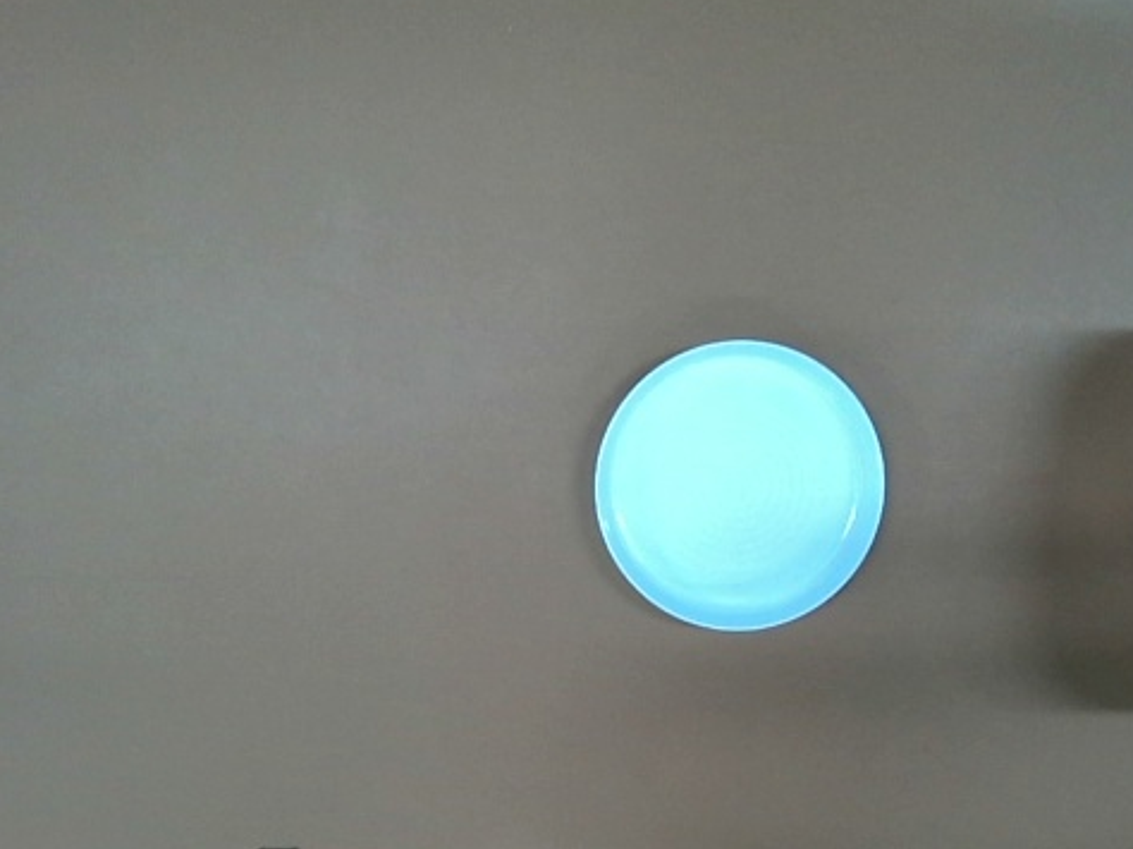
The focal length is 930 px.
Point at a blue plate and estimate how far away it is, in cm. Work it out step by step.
Pixel: (739, 474)
Endpoints: (739, 340), (739, 630)
Size in pixels = 630 - 340 = 290 px
Real size ≈ 18.6 cm
Distance from the camera = focal length × real size / size in pixels = 930 × 18.6 / 290 = 59.6 cm
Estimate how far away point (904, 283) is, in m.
0.598
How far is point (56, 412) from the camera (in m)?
0.598
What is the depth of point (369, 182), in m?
0.584
